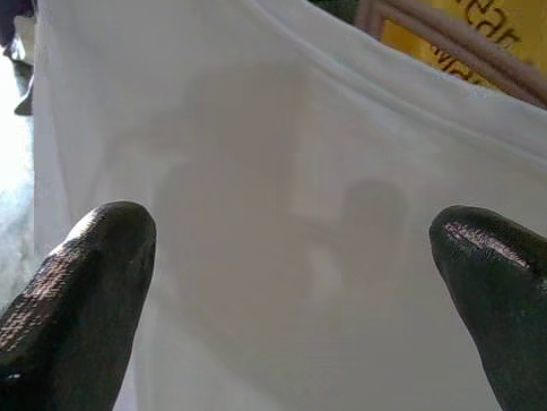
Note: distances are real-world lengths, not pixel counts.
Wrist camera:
distance point <427, 133> to point <379, 69>: 1.0 inches
point <531, 353> distance from viewpoint: 2.8 inches
3D distance between point <497, 340> and point <531, 353>: 0.4 inches
camera range to point <427, 133>: 5.7 inches
viewer distance to point <379, 69>: 5.7 inches
point <78, 247> depth: 3.0 inches
